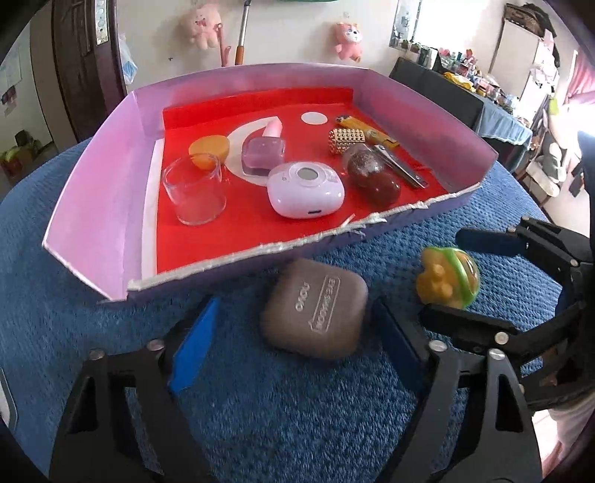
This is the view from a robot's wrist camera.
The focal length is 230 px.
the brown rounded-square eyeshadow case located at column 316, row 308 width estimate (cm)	4
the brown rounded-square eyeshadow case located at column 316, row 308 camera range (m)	0.10
